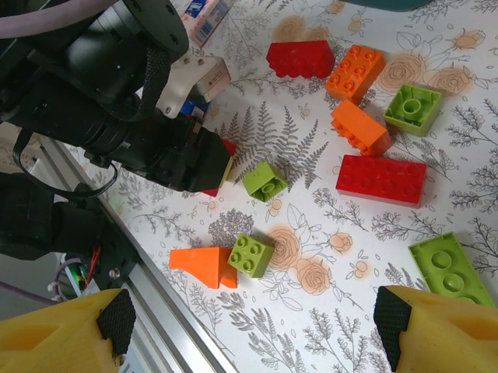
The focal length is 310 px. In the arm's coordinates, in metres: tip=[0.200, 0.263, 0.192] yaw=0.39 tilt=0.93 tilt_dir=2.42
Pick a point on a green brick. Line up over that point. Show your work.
Green brick: at (412, 112)
Where the gripper would land: (370, 299)
Gap right in the image ~ 0.058 m
Gap up in the image ~ 0.142 m
Image right, in the arm's axes = (cos(yaw), sin(yaw)) = (cos(0.39), sin(0.39)) = (0.925, 0.380)
Image up, in the arm's axes = (-sin(yaw), cos(yaw)) = (-0.380, 0.925)
Move = gap right * image right + gap up * image up = 0.058 * (0.925, 0.380) + 0.142 * (-0.380, 0.925) = (0.000, 0.153) m
Goal = tip + move = (0.200, 0.263) + (0.000, 0.153) = (0.200, 0.416) m
Distance to move = sqrt(0.000**2 + 0.153**2) = 0.153 m
Lined up before the move (within 0.02 m)? 0.153 >= 0.02, so no
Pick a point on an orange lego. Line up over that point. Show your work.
Orange lego: at (362, 65)
Where the gripper would land: (370, 299)
Gap right in the image ~ 0.028 m (measured parallel to the ground, though from here the point appears left of the landing spot)
Gap up in the image ~ 0.197 m
Image right, in the arm's axes = (cos(yaw), sin(yaw)) = (cos(0.39), sin(0.39)) = (0.925, 0.380)
Image up, in the arm's axes = (-sin(yaw), cos(yaw)) = (-0.380, 0.925)
Move = gap right * image right + gap up * image up = 0.028 * (0.925, 0.380) + 0.197 * (-0.380, 0.925) = (-0.049, 0.193) m
Goal = tip + move = (0.200, 0.263) + (-0.049, 0.193) = (0.151, 0.456) m
Distance to move = sqrt((-0.049)**2 + 0.193**2) = 0.199 m
Lined up before the move (within 0.02 m)? 0.199 >= 0.02, so no
